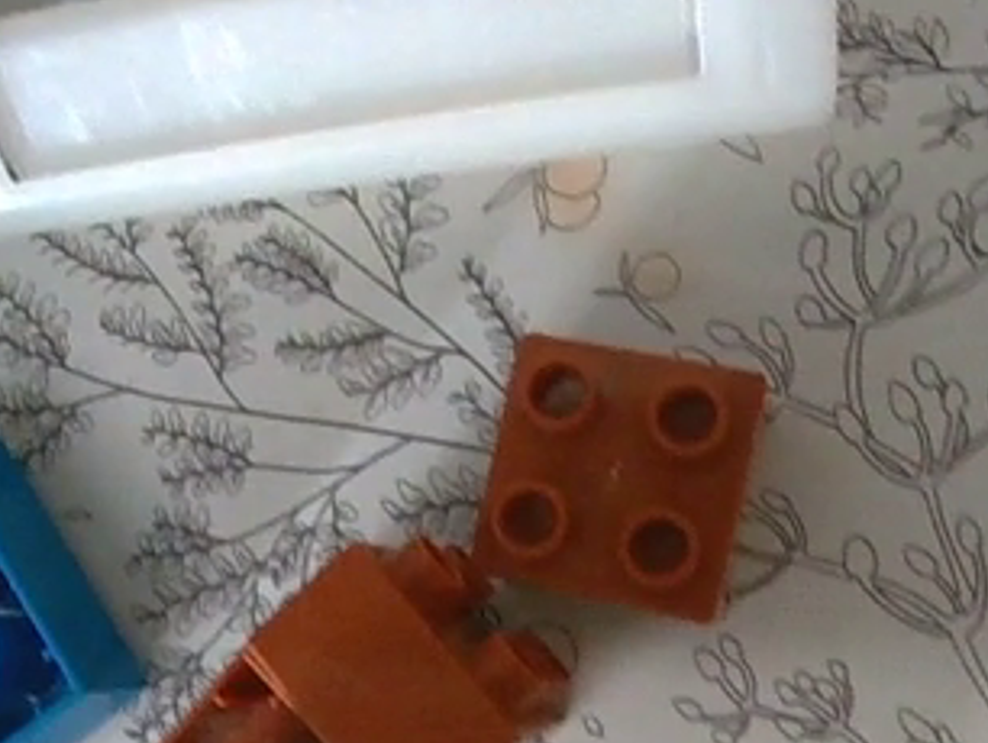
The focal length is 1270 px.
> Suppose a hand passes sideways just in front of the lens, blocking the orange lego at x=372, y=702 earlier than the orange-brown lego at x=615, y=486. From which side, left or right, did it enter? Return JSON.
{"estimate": "left"}
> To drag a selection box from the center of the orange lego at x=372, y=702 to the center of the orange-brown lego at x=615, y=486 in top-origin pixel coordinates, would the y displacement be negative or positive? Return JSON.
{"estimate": "negative"}
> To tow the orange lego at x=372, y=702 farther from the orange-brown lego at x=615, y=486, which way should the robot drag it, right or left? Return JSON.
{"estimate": "left"}
